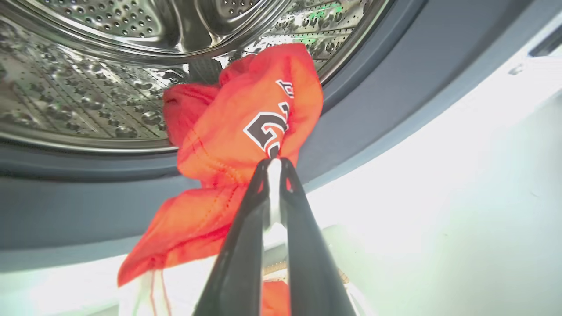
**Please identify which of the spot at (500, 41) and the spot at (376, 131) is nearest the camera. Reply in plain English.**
The spot at (500, 41) is in front.

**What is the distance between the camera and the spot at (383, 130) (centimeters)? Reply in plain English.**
Maybe 17.1 cm.

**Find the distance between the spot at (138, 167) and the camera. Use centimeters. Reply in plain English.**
Around 18.9 cm.

